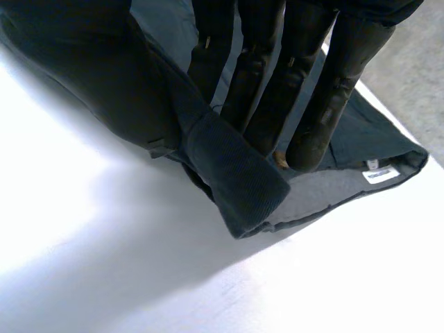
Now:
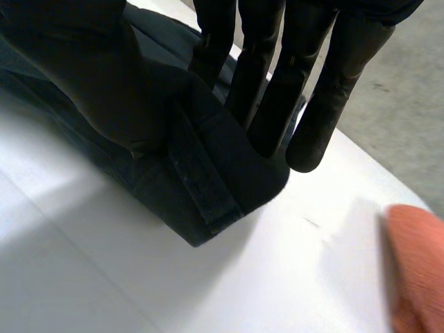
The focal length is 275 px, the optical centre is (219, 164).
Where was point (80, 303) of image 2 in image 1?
out of view
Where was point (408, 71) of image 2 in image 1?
out of view
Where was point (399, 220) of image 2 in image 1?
out of view
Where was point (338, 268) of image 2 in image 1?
out of view
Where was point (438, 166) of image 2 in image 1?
out of view
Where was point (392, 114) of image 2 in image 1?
out of view
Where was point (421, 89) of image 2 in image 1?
out of view
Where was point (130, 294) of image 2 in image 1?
out of view
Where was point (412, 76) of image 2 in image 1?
out of view
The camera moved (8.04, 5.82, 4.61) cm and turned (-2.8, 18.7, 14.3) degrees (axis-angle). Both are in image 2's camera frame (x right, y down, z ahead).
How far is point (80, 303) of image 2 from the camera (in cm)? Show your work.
Match in image 1: out of view, so can't triangulate
Estimated depth ≈ 10.5 cm
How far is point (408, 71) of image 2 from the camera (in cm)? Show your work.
Match in image 1: out of view, so can't triangulate
Estimated depth ≈ 48.3 cm
